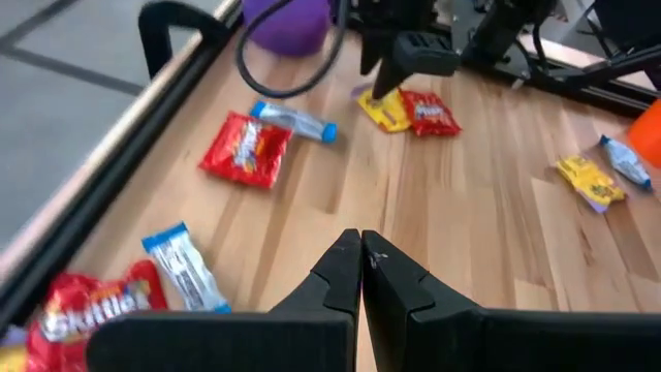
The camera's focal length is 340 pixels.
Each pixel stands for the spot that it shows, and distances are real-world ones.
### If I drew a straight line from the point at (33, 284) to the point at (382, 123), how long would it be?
The distance separating the point at (33, 284) and the point at (382, 123) is roughly 13.5 inches.

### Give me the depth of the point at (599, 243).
The camera's distance to the point at (599, 243) comes out to 14.5 inches.

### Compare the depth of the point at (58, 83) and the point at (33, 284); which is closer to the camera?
Of the point at (58, 83) and the point at (33, 284), nearest the camera position is the point at (33, 284).

